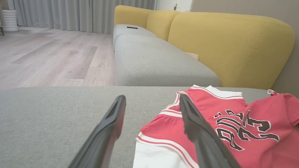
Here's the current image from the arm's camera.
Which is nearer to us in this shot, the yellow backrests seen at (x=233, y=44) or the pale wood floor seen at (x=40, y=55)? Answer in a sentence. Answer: Looking at the yellow backrests seen at (x=233, y=44) and the pale wood floor seen at (x=40, y=55), the camera sits closer to the yellow backrests.
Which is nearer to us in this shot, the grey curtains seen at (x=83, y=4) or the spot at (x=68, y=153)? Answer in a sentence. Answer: Looking at the grey curtains seen at (x=83, y=4) and the spot at (x=68, y=153), the camera sits closer to the spot at (x=68, y=153).
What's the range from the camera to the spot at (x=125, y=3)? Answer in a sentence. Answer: Seen from the camera, the spot at (x=125, y=3) lies at a depth of 329.4 centimeters.
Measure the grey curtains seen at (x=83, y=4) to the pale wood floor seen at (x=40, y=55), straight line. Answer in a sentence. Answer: The segment joining the grey curtains seen at (x=83, y=4) and the pale wood floor seen at (x=40, y=55) has a length of 210.2 centimeters.
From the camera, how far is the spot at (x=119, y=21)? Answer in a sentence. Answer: The spot at (x=119, y=21) has a depth from the camera of 269.3 centimeters.
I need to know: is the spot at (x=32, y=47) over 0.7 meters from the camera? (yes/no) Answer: Yes.
